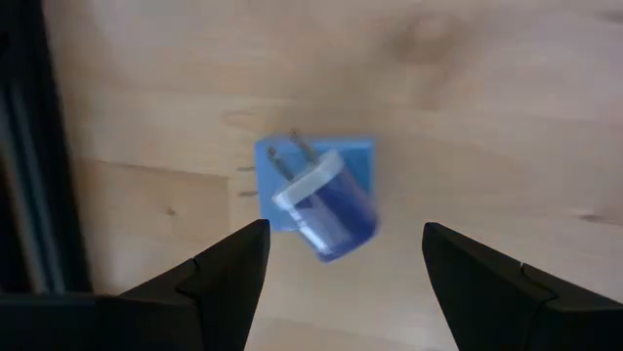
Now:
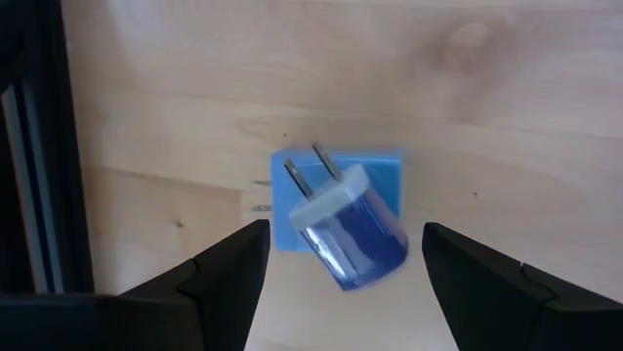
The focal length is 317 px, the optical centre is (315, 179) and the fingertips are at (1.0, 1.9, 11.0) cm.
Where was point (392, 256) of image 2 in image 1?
[363, 229]
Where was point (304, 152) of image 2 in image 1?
[284, 139]
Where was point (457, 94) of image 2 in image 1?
[421, 83]
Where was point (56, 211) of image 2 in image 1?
[49, 204]
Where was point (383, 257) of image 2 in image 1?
[356, 231]
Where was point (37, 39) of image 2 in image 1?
[21, 38]
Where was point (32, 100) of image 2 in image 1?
[21, 96]
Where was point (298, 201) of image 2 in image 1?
[280, 185]
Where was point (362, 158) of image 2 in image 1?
[336, 143]
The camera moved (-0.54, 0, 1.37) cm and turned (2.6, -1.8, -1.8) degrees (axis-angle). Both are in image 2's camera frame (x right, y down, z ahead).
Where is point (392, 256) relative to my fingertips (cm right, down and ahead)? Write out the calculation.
Match in image 1: (363, 229)
Lens distortion: small
Corrected for the turn = (363, 229) rotated by (-2.6, 1.8, 1.8) degrees = (372, 246)
Disparity in x = 372 − 392 = -20 px
Pixels from centre = 372 − 315 = 57 px
Depth = (focal length × move right − pixels from centre × move ahead) / disparity = (317 × (-0.54) − 57 × 1.37) / (-20) = (-171.18 − 78.09) / (-20) = -249.27 / (-20) = 12.5 cm
Right of the camera = (x − centre x) × depth / focal length = (392 − 315) × 12.5 / 317 = 3.0 cm
Down from the camera = (y − centre y) × depth / focal length = (256 − 179) × 12.5 / 317 = 3.0 cm
Offset = (right, down, depth) − fingertips = (3.0, 3.0, 12.5) − (1.0, 1.9, 11.0) = (2.0, 1.1, 1.5) cm
Between the fingers? maybe
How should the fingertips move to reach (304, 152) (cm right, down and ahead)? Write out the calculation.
Match in image 1: (284, 139)
Lens distortion: small, but there's too little parallax to triangulate reliably
Depth by eye ≈ 15.8 cm
Right of the camera = (x − centre x) × depth / focal length = (304 − 315) × 15.8 / 317 = -0.5 cm
Down from the camera = (y − centre y) × depth / focal length = (152 − 179) × 15.8 / 317 = -1.3 cm
Offset = (right, down, depth) − fingertips = (-0.5, -1.3, 15.8) − (1.0, 1.9, 11.0) = (-1.5, -3.2, 4.8) cm
Between the fingers? no
